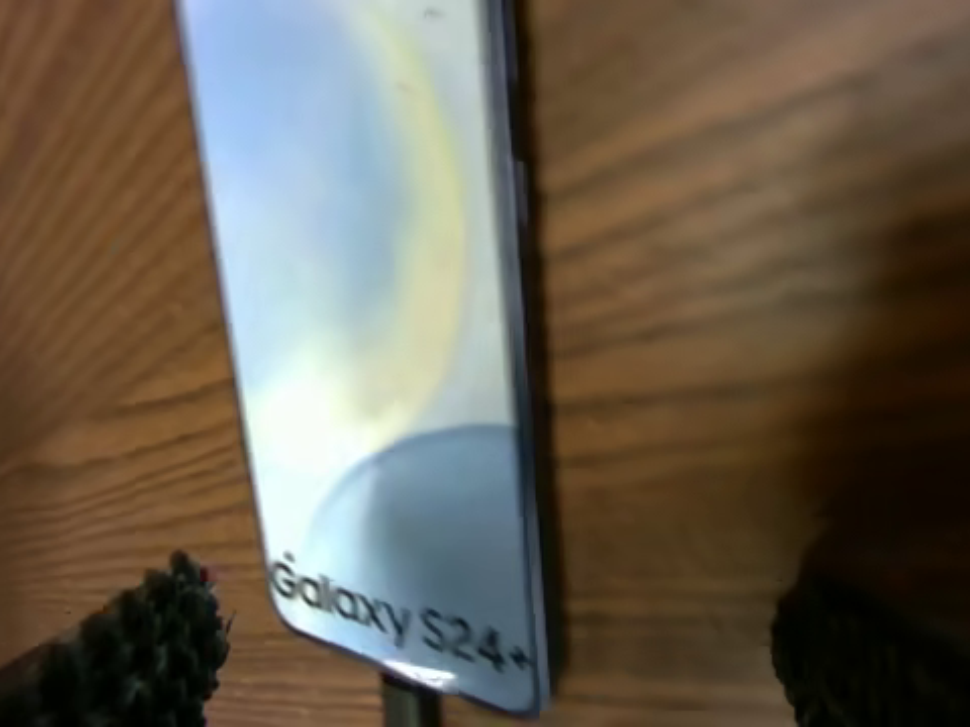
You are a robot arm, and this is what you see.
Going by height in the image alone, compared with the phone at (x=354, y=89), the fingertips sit lower.
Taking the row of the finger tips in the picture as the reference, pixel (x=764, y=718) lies below it.
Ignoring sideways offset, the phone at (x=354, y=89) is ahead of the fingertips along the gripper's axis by 1.8 inches.
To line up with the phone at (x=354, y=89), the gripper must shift left.
